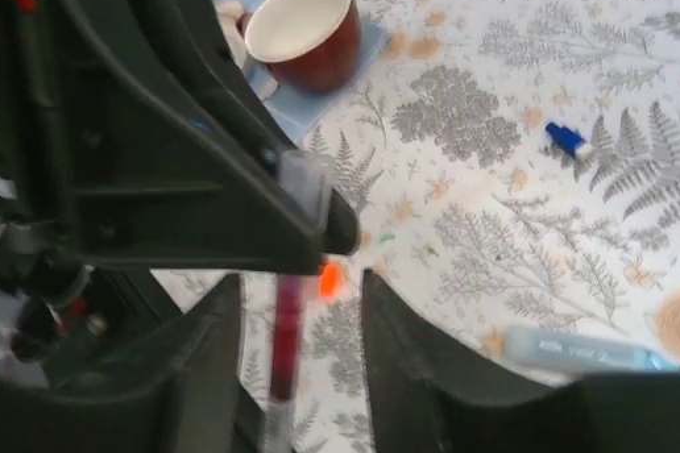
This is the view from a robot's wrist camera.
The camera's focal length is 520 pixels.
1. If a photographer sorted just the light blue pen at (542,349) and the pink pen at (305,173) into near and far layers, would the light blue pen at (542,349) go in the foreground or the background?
The background.
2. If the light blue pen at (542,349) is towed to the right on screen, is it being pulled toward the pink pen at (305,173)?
No.
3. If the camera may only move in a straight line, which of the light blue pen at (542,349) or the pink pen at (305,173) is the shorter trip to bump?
The pink pen.
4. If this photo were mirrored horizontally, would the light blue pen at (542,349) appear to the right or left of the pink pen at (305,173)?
Left.
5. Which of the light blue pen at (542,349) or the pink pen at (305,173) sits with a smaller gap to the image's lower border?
The light blue pen.
